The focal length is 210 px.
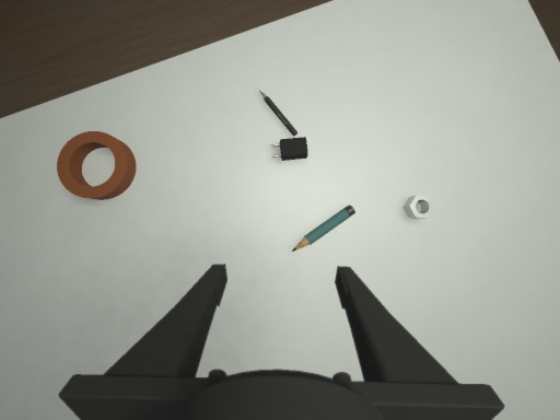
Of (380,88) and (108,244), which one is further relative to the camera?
(380,88)

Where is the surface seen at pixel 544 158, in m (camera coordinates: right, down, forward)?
(0.503, -0.099, 0.405)

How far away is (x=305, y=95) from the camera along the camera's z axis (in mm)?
402

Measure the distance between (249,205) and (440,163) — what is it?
0.364 m

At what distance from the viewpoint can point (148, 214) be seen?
1.241 ft

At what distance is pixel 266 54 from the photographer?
0.406m

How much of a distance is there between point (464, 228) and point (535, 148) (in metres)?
0.213

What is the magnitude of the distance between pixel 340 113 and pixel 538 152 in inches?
15.19

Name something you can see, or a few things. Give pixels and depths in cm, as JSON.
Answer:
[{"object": "nut", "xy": [423, 205], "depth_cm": 38.4}, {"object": "marker", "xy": [326, 226], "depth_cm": 36.6}, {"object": "charger", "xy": [292, 149], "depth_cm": 37.0}, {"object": "pen", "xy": [279, 114], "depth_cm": 38.7}]

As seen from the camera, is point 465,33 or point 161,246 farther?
point 465,33

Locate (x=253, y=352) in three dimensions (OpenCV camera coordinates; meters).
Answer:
(-0.046, 0.245, 0.366)

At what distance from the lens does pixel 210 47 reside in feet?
1.326

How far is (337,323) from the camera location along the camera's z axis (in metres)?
0.373

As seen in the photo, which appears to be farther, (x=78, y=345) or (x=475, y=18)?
(x=475, y=18)

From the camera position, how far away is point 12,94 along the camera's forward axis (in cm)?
101.6

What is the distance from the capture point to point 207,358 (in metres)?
0.363

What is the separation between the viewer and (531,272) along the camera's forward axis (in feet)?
1.274

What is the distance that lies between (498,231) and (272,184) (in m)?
0.424
